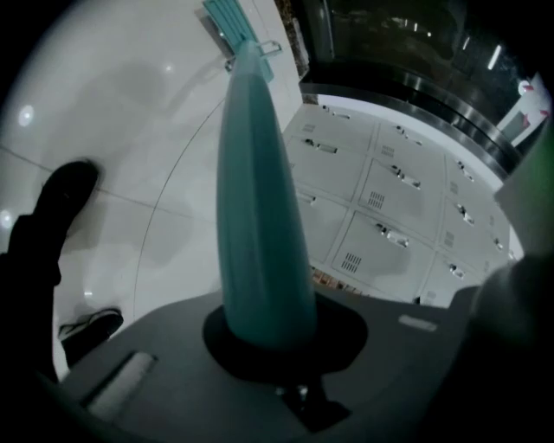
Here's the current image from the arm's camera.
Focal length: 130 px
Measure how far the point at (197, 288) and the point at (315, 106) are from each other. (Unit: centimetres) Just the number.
114.5

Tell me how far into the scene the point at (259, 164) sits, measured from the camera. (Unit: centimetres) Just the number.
7.4

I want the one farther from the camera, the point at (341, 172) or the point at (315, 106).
point at (315, 106)

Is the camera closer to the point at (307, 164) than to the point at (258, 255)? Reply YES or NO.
NO

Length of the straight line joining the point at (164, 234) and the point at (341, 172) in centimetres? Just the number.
66.6

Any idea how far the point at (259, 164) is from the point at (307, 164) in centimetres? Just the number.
51.6

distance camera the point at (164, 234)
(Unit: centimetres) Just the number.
32.3

